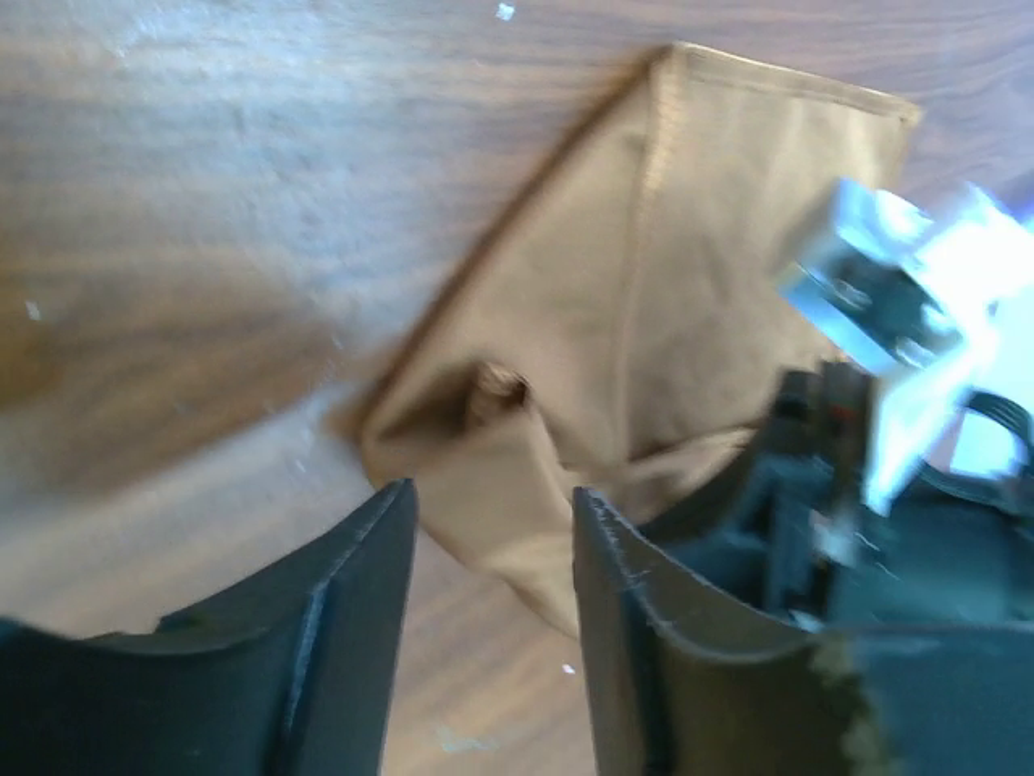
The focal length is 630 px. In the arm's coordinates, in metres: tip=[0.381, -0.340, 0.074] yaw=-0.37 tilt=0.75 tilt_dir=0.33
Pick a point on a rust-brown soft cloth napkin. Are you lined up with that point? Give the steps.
Rust-brown soft cloth napkin: pixel (608, 351)
Going straight down, the gripper lands at: (388, 414)
Error right in the picture ≈ 0.090 m
Error up in the picture ≈ 0.003 m
Picture right, in the arm's axes = (cos(yaw), sin(yaw)) = (cos(-0.37), sin(-0.37)) = (0.932, -0.362)
Picture up, in the arm's axes = (-sin(yaw), cos(yaw)) = (0.362, 0.932)
Move = error right × picture right + error up × picture up = 0.090 × (0.932, -0.362) + 0.003 × (0.362, 0.932) = (0.085, -0.030) m
New position = tip + move = (0.381, -0.340) + (0.085, -0.030) = (0.466, -0.370) m
Length of the move = √(0.085² + (-0.030)²) = 0.090 m
Lined up (within 0.02 m)? 0.090 ≥ 0.02, so no
